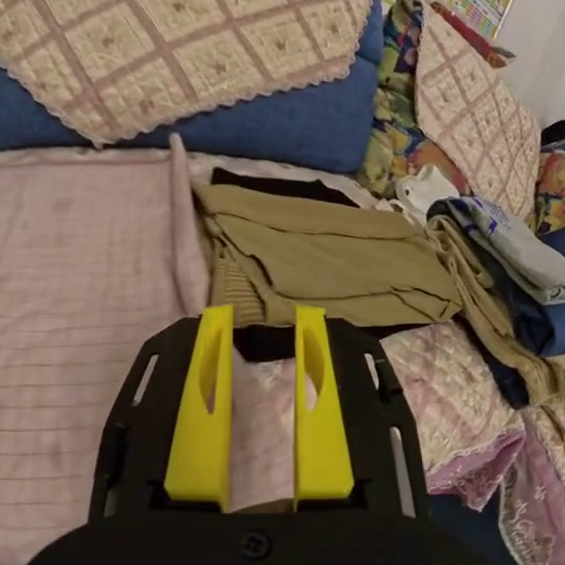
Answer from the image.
distance camera point column 484, row 149
a) 1133 mm
b) 1903 mm
a) 1133 mm

Straight-line distance, point column 477, row 158 to point column 224, row 186?
a) 1151 mm
b) 2137 mm
a) 1151 mm

How far into the scene is point column 363, row 94, counting from the camera?
a) 929 mm
b) 4017 mm
c) 1932 mm
a) 929 mm

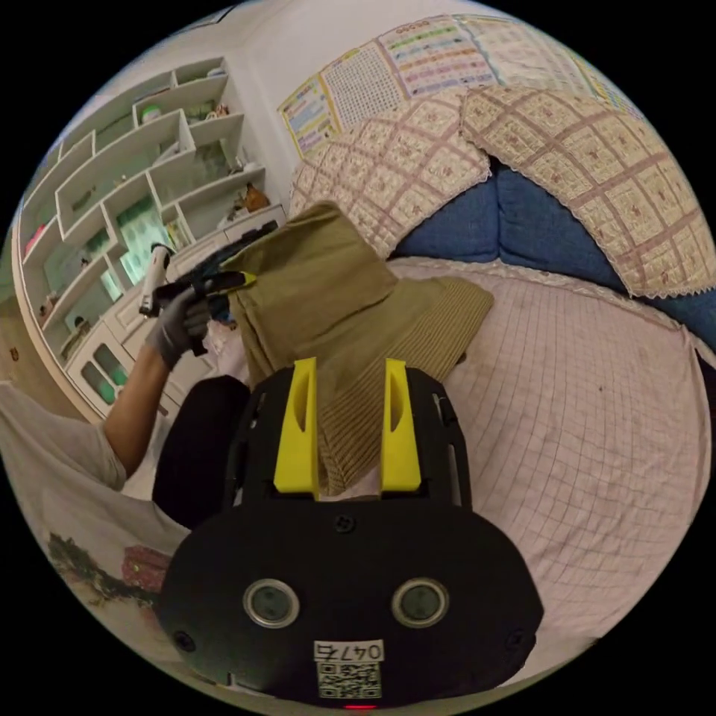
distance camera point column 514, row 271
a) 385 mm
b) 563 mm
c) 1205 mm
d) 824 mm
b) 563 mm

Straight-line distance, point column 185, row 359 to point column 538, row 407?
a) 1519 mm
b) 2282 mm
b) 2282 mm

How far into the scene is point column 197, row 223, counting from the camera?
a) 2703 mm
b) 778 mm
c) 417 mm
d) 1450 mm
d) 1450 mm

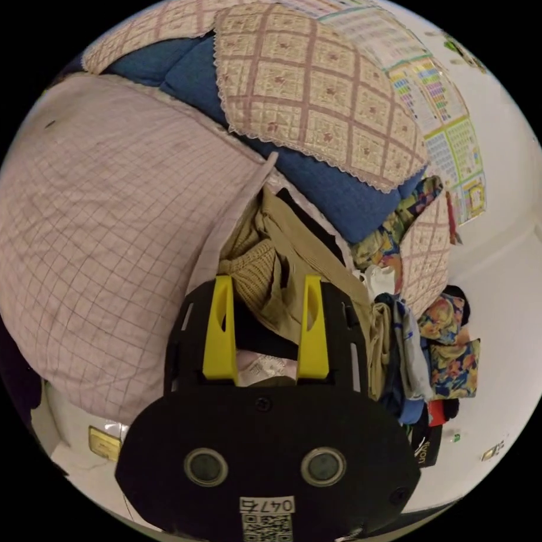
distance camera point column 385, row 216
a) 789 mm
b) 191 mm
c) 389 mm
a) 789 mm

Straight-line distance, point column 384, row 302 to point column 310, row 243?
a) 404 mm
b) 735 mm
a) 404 mm

How far into the scene is point column 382, row 355, counting from the camera?
a) 411 mm
b) 237 mm
c) 713 mm
a) 411 mm

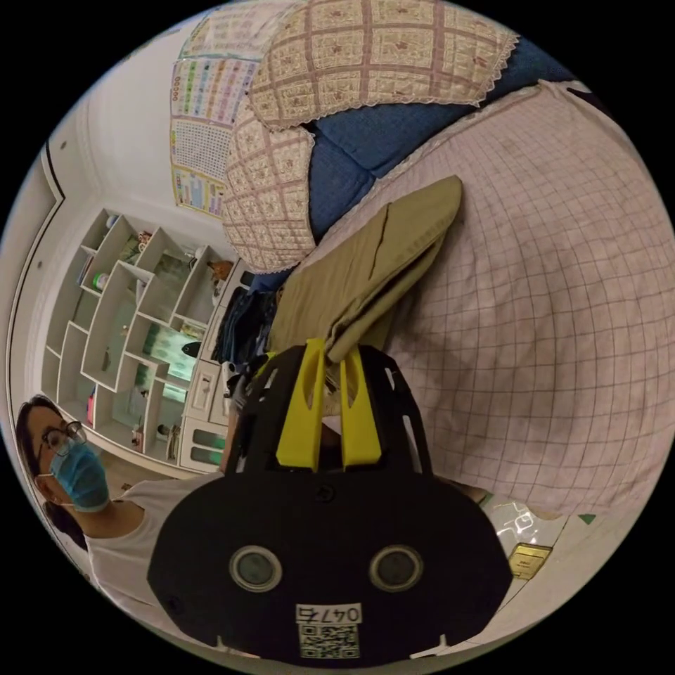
distance camera point column 171, row 341
a) 3757 mm
b) 2079 mm
c) 1150 mm
b) 2079 mm

Straight-line distance, point column 462, row 344 to point column 454, row 358?
a) 4 mm
b) 20 mm
c) 9 mm
d) 2 mm
b) 20 mm

How far into the scene is point column 430, row 290, counting from the camera?
a) 78 mm
b) 150 mm
c) 288 mm
d) 40 mm
c) 288 mm

